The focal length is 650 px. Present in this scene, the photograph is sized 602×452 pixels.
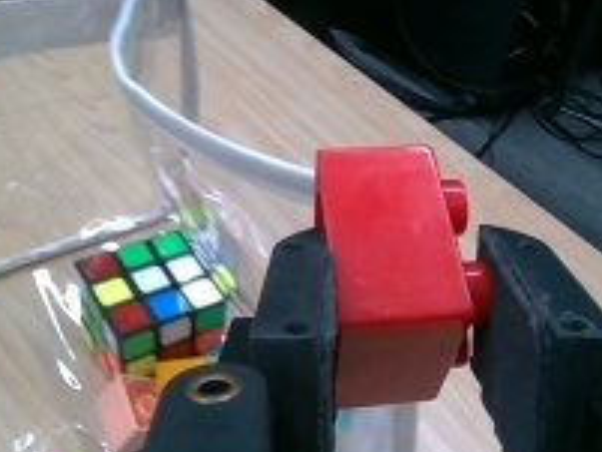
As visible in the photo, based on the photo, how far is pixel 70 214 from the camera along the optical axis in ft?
1.417

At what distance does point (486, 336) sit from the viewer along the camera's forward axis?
0.094 m

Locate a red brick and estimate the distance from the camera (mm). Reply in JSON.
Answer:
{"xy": [390, 267], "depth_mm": 96}

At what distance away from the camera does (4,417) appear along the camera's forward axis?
1.066ft

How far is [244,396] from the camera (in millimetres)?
68

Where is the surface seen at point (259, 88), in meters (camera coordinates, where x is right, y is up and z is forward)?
(-0.035, 0.120, 0.576)

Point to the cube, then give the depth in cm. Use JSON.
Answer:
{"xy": [148, 297], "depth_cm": 31.6}

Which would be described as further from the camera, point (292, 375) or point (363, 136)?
point (363, 136)

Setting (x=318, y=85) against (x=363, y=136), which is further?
(x=318, y=85)

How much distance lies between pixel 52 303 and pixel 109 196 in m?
0.097

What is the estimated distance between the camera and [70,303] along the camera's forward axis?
37.9 centimetres

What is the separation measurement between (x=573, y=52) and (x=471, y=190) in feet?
4.105

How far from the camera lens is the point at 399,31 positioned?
5.745 feet

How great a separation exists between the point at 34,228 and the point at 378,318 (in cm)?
37.3

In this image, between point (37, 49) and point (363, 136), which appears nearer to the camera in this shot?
point (37, 49)

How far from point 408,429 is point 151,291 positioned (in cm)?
13.7

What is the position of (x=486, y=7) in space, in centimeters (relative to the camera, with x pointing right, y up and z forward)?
(47.8, 56.0, 164.1)

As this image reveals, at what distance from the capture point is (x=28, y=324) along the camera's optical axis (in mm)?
366

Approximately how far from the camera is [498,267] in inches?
3.57
